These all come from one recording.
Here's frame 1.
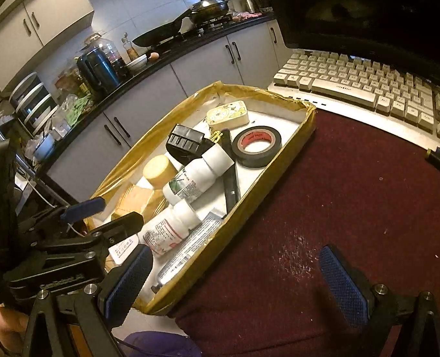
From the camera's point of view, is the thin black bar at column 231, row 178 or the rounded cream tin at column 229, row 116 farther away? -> The rounded cream tin is the more distant one.
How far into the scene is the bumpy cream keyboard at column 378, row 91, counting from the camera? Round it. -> Roughly 20 centimetres from the viewpoint.
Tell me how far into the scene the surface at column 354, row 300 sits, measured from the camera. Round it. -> Its depth is about 6 centimetres.
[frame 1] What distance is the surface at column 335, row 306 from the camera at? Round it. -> Roughly 11 centimetres.
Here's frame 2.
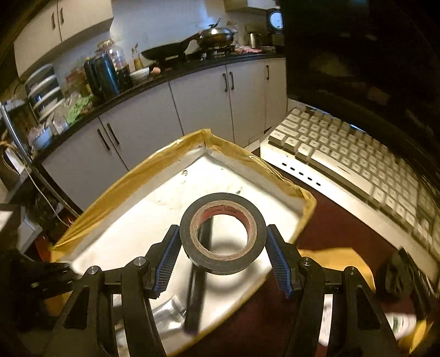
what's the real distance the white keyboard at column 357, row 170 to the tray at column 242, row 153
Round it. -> I get 17 centimetres.
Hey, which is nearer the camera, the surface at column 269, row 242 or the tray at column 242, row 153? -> The surface at column 269, row 242 is closer.
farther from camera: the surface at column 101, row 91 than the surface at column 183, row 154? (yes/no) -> yes
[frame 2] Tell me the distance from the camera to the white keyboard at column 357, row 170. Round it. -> Its depth is about 18 centimetres.
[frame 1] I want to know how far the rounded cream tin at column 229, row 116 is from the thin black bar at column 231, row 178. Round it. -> About 11 centimetres, straight-line.
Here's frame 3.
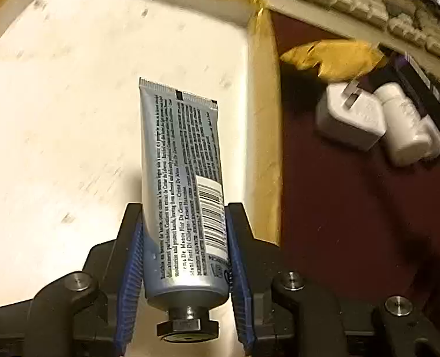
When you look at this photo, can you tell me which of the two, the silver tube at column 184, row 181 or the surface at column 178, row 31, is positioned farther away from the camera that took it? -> The surface at column 178, row 31 sits farther back.
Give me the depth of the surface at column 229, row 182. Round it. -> It's about 20 centimetres away.
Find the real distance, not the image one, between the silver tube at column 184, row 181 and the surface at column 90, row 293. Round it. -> It comes to 5 centimetres.
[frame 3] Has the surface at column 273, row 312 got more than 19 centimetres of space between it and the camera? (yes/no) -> no
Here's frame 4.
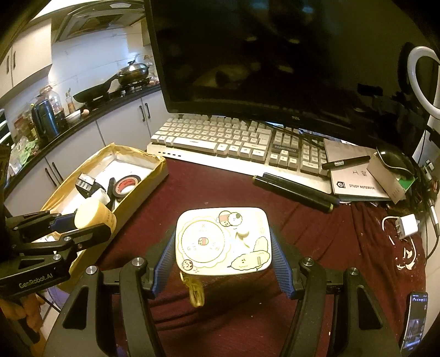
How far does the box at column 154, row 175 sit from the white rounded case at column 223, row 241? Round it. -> Roughly 21 centimetres.
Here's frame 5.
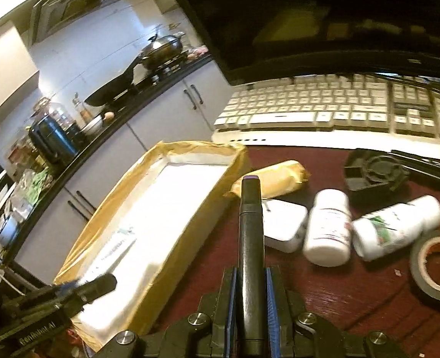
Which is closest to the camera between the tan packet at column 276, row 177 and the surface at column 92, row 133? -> The closer one is the tan packet at column 276, row 177.
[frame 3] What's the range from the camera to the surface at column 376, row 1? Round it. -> I'd estimate 35 centimetres.
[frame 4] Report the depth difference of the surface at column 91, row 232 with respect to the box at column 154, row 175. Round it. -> Roughly -16 centimetres.
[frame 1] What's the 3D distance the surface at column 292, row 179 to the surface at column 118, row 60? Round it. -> That's roughly 102 centimetres.
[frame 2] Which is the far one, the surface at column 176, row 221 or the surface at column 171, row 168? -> Probably the surface at column 171, row 168.
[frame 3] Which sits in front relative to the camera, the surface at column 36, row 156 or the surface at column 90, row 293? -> The surface at column 90, row 293, it seems.
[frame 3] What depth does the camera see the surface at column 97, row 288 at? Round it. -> Maybe 8 centimetres.
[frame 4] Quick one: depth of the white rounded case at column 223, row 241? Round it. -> It's 10 centimetres away.
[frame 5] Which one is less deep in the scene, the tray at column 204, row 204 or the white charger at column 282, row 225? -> The white charger sits closer.
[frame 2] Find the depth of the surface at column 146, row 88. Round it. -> 63 centimetres from the camera.
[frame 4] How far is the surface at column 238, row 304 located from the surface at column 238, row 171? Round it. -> The distance is about 22 centimetres.
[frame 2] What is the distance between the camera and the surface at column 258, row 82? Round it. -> Estimated at 105 centimetres.
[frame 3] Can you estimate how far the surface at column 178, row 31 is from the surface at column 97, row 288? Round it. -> The distance is about 22 centimetres.
